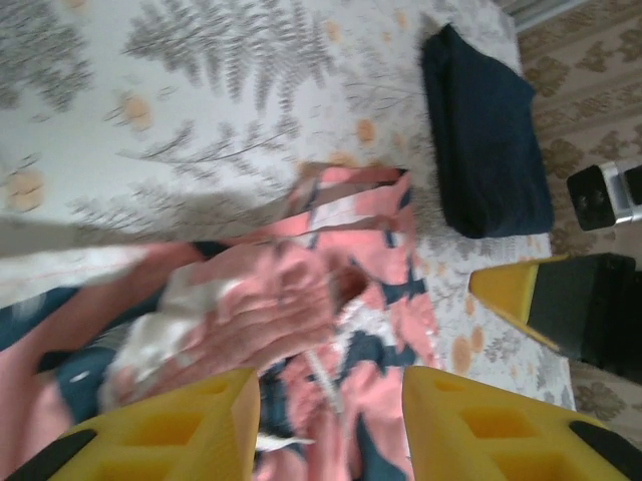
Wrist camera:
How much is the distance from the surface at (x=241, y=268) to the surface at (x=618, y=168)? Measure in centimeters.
As the crow flies, the surface at (x=241, y=268) to the surface at (x=618, y=168) is 22.9 centimeters.
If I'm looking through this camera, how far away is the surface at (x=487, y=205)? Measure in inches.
The distance between the lens and the surface at (x=487, y=205) is 15.4 inches.
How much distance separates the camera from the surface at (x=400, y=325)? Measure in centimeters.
The camera is separated from the surface at (x=400, y=325) by 28.7 centimeters.
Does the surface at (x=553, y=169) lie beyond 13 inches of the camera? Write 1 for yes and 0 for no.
1
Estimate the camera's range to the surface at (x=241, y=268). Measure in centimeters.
The surface at (x=241, y=268) lies at roughly 17.4 centimeters from the camera.
